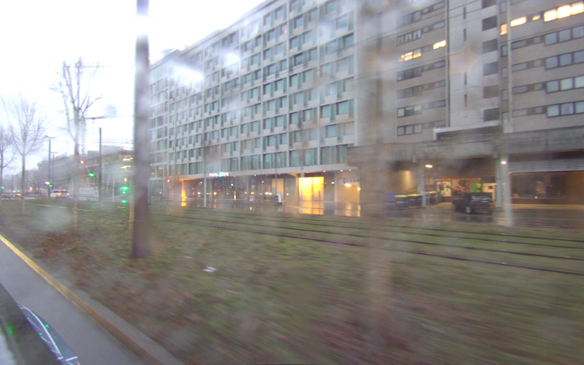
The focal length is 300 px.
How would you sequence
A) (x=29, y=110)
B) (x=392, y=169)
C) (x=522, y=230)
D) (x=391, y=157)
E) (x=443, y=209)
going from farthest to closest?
(x=392, y=169) → (x=391, y=157) → (x=443, y=209) → (x=29, y=110) → (x=522, y=230)

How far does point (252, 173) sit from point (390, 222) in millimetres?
39802

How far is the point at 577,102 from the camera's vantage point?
110 feet

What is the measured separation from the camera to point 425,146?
31.6m

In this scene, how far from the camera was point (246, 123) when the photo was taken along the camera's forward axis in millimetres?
52643

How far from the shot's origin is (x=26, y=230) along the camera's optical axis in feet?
35.9

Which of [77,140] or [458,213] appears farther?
[458,213]

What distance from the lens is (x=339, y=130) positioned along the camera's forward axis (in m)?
40.2

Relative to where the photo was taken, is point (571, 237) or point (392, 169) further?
point (392, 169)

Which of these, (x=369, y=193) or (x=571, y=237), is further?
(x=369, y=193)

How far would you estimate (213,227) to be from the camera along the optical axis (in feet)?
37.3

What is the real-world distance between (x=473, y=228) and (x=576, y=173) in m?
27.9

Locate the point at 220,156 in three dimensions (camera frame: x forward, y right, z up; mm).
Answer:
(57468, -12633, 4556)

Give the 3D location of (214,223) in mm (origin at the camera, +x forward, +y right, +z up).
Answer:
(12594, -3040, -1689)

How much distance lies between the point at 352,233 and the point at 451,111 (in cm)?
3727

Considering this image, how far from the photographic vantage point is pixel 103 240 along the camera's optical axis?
28.1 feet

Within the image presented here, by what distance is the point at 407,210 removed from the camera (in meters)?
28.1

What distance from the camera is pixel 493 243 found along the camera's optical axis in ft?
24.9

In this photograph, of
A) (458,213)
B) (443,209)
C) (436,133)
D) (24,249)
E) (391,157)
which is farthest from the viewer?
(436,133)

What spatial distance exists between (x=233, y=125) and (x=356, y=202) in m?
25.6

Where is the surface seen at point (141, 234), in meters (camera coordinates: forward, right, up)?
(9.95, -4.78, -1.69)

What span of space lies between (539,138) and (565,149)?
6.26 ft

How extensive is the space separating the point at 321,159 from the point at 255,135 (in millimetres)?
14015
